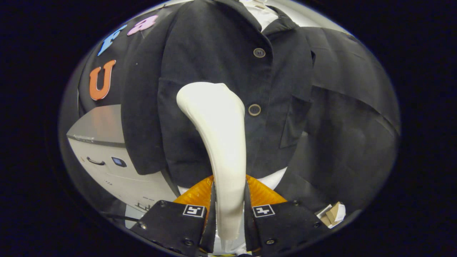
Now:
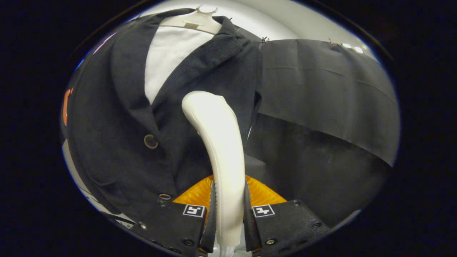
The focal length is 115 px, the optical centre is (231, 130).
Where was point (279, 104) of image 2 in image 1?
[321, 76]
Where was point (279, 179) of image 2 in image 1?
[322, 148]
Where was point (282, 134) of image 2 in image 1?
[325, 103]
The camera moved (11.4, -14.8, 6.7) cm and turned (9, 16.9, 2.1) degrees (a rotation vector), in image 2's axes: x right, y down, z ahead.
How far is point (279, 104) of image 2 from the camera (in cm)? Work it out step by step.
Match in image 1: (321, 76)
Lens distortion: too large to triangulate
Depth by eye: about 59.0 cm
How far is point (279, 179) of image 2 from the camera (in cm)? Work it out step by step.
Match in image 1: (322, 148)
Lens distortion: too large to triangulate
Depth by eye: about 63.1 cm
